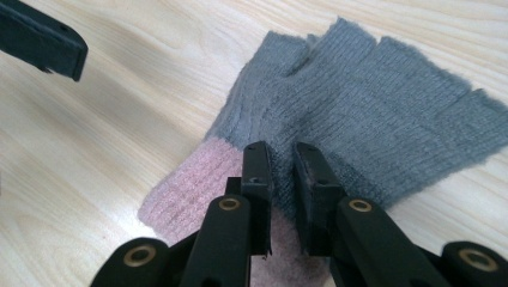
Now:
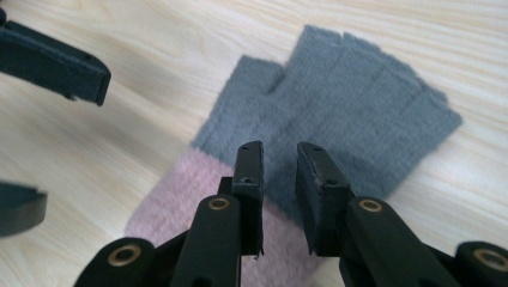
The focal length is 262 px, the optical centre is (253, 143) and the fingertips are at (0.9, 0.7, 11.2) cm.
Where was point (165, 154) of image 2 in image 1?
[162, 141]
